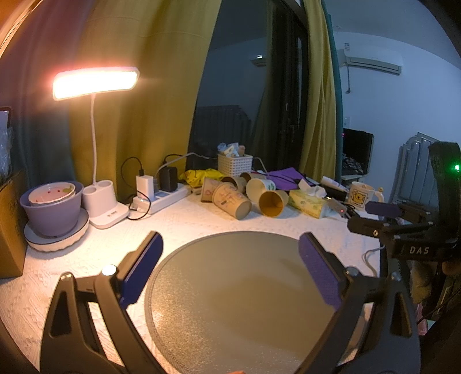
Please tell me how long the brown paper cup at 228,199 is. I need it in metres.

0.102

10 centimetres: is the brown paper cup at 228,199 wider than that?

no

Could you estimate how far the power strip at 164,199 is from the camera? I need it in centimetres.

44.6

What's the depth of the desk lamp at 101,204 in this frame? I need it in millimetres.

330

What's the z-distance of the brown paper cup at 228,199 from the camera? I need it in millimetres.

426

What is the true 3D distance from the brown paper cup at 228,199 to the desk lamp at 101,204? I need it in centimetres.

30.9

